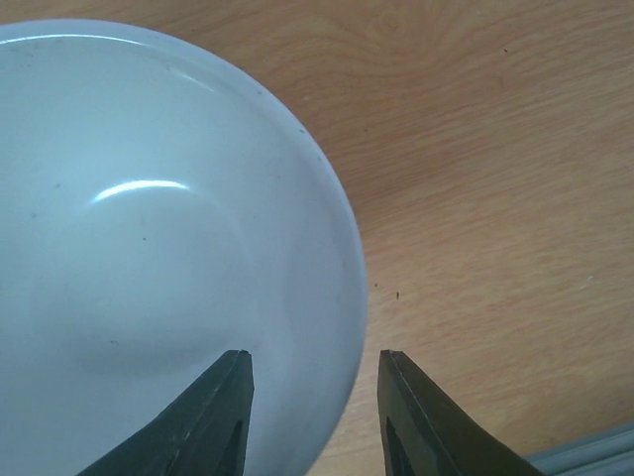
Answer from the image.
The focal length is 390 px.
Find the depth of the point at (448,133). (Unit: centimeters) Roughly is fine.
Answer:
18 centimeters
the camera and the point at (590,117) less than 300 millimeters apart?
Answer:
yes
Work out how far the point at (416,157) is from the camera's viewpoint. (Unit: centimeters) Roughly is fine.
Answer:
18 centimeters
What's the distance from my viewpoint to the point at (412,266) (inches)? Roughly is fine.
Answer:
7 inches
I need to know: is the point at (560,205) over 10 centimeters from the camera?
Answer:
yes
